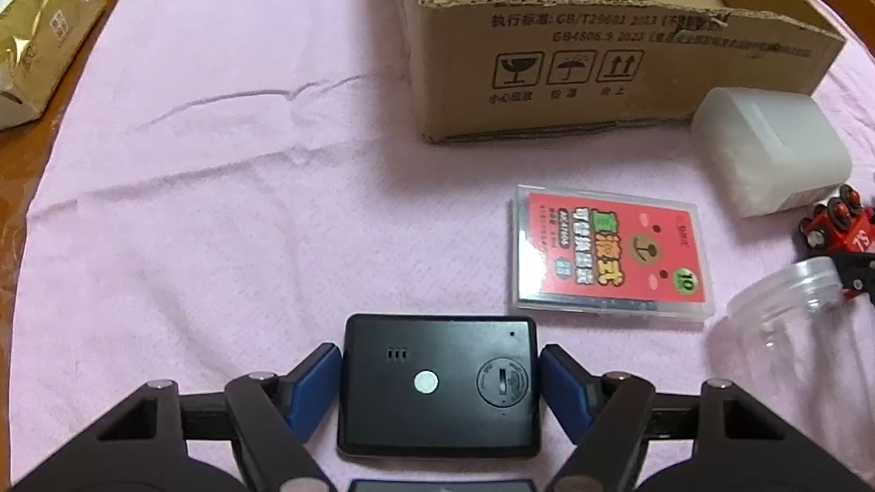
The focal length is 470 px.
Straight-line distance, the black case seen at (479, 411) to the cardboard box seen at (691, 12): 17.6 centimetres.
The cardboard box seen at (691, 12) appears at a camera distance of 15.7 centimetres.
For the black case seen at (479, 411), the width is 6.3 centimetres.
